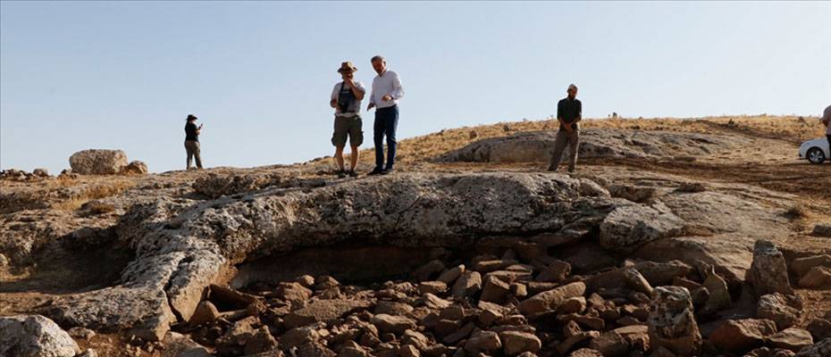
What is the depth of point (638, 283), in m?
7.38
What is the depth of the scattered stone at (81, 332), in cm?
642.2
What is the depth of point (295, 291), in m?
7.68
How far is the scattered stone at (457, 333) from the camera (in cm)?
662.1
